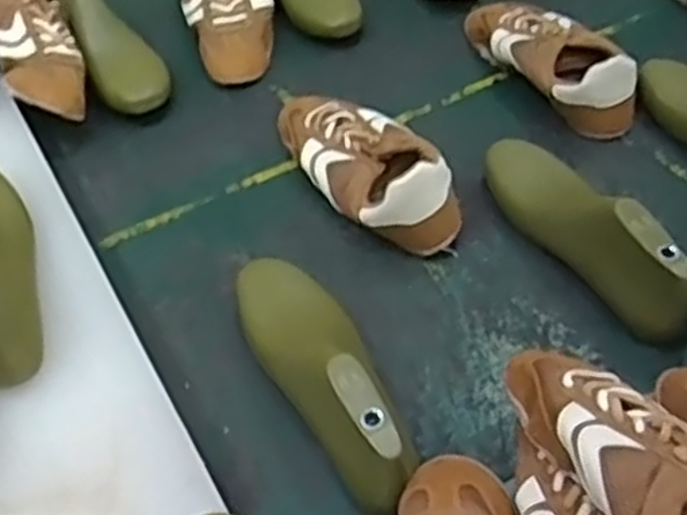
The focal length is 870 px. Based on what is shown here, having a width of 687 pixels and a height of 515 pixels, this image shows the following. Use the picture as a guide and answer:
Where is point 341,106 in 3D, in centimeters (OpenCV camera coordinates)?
(-0.2, -15.1, 87.6)

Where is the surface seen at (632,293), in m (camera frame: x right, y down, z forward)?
(0.238, 0.030, 0.712)

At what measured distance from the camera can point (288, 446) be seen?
2.225 ft

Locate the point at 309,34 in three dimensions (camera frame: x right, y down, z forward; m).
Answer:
(-0.040, -0.262, 1.034)

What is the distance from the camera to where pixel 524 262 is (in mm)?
794

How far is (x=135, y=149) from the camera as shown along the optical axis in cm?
94.0

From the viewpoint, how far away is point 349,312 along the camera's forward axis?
75.3 centimetres

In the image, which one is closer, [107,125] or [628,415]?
[628,415]

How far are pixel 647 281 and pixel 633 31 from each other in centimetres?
46.3

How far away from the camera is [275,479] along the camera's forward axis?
2.178 feet

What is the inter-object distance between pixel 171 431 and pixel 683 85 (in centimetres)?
61.2

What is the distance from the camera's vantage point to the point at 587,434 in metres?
0.506

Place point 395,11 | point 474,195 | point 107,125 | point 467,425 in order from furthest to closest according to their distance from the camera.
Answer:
point 395,11
point 107,125
point 474,195
point 467,425

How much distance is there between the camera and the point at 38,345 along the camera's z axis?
69.0cm

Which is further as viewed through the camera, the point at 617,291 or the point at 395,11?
the point at 395,11

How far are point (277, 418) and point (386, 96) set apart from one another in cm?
42.9

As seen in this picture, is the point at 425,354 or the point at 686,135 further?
the point at 686,135

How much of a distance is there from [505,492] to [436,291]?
0.786 feet

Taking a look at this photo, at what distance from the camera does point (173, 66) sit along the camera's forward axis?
1023 millimetres

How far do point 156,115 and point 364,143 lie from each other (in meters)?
0.267

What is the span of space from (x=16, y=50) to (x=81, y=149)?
120 millimetres

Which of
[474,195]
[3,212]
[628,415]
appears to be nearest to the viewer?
[628,415]

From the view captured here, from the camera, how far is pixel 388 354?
0.731 meters
